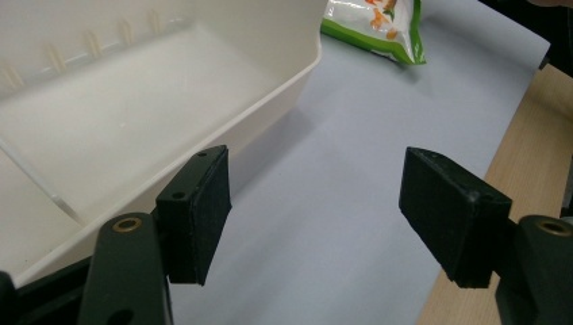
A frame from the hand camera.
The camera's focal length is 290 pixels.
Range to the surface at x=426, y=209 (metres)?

approximately 0.089 m

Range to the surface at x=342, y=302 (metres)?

approximately 0.160 m

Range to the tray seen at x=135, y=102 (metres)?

approximately 0.195 m

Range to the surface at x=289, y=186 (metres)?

approximately 0.190 m

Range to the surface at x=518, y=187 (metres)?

approximately 0.271 m

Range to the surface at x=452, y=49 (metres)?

approximately 0.333 m

